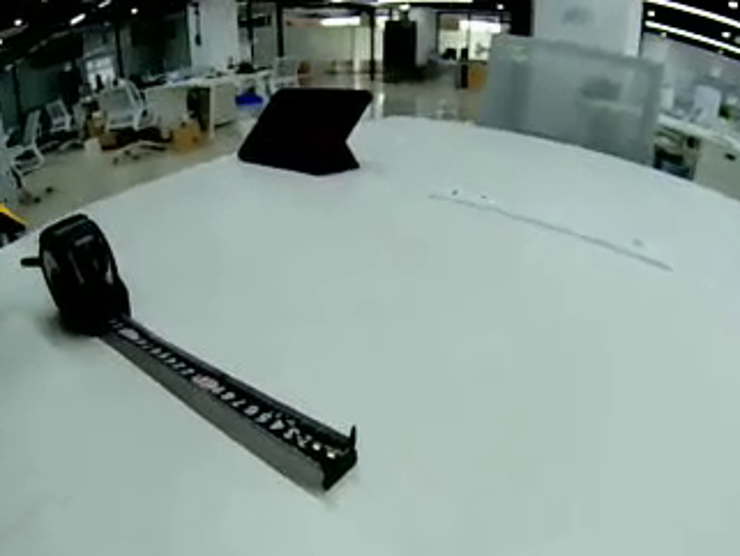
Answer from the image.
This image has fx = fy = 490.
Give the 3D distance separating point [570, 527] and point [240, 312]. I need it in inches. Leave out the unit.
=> 10
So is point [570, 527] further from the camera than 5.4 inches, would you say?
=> yes
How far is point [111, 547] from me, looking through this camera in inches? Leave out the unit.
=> 7
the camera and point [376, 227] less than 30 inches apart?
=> yes
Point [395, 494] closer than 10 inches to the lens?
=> yes
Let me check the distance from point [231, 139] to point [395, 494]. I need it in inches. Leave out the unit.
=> 171
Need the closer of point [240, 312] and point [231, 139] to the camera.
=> point [240, 312]
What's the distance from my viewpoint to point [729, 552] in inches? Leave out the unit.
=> 6
